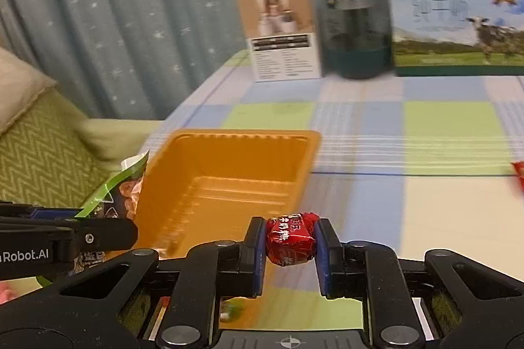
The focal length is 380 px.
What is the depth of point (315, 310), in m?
0.326
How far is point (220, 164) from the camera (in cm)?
50.4
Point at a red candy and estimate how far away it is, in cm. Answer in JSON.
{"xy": [289, 235], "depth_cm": 13.3}
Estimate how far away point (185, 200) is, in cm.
48.7
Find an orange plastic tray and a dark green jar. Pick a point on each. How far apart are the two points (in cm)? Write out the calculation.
Orange plastic tray: at (214, 179), depth ≈ 51.2 cm
Dark green jar: at (355, 21), depth ≈ 62.1 cm
Gap in the image plane ≈ 34.0 cm
Depth gap = 62.1 - 51.2 = 10.9 cm
Straight-line distance = sqrt(gap in the image plane^2 + depth gap^2) = sqrt(34.0^2 + 10.9^2) = 35.7 cm
